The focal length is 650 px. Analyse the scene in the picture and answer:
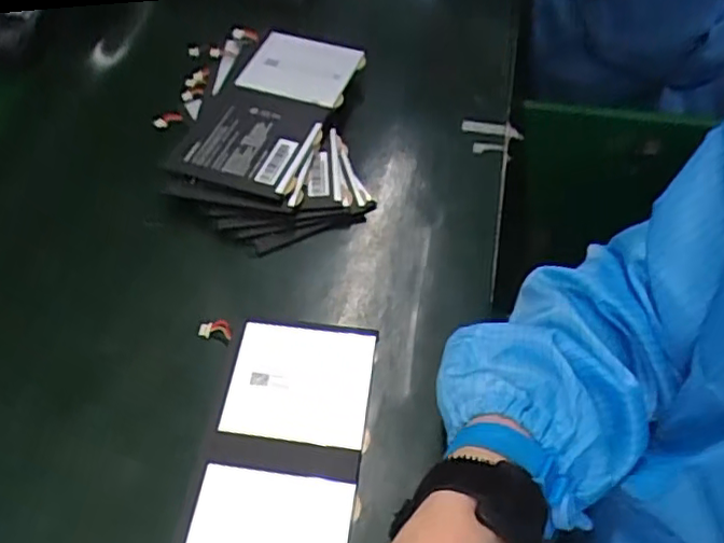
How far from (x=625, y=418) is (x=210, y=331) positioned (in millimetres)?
242

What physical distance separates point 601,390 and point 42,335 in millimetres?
318

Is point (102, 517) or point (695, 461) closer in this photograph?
point (695, 461)

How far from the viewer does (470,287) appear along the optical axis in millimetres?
437

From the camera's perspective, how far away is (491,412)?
1.001 feet

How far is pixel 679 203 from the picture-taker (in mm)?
331

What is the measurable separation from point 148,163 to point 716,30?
0.721 meters

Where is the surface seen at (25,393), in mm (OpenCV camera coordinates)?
(-192, 70, 372)

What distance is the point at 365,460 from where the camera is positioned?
363 mm

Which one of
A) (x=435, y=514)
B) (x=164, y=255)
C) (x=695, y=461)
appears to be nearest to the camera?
(x=435, y=514)

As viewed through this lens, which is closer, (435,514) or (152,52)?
(435,514)

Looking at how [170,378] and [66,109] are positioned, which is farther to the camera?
[66,109]

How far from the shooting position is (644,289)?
34.7 centimetres

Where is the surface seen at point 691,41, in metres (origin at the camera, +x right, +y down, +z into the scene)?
(0.399, -0.279, 0.791)

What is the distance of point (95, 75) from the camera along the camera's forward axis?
54.9cm

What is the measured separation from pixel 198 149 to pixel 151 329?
0.430ft

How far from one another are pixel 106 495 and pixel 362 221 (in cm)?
23.2

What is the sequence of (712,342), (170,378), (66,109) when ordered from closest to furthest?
(712,342) < (170,378) < (66,109)

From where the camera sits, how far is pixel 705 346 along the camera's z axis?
1.032ft

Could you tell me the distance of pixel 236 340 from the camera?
40.5 centimetres

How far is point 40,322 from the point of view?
398mm

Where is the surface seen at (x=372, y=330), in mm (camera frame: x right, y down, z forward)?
(6, 37, 406)

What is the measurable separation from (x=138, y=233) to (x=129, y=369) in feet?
0.323
